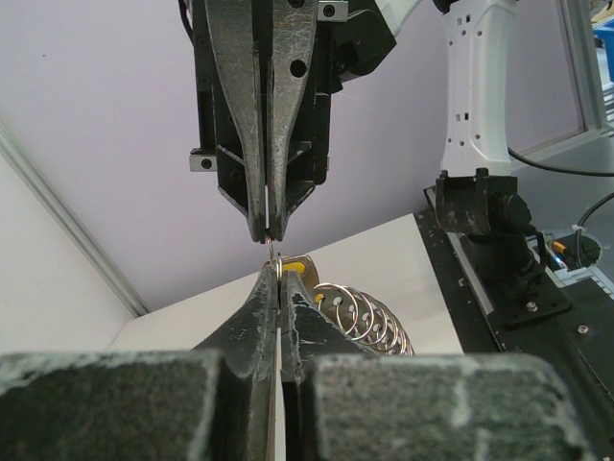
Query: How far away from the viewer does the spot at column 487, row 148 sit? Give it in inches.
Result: 17.8 in
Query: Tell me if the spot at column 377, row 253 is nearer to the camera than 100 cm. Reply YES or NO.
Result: YES
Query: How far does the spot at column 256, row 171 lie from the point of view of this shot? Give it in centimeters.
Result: 16.7 cm
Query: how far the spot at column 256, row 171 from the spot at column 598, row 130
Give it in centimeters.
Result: 77.5 cm
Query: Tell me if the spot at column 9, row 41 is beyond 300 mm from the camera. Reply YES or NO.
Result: YES
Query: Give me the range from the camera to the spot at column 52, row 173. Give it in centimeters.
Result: 85.2 cm
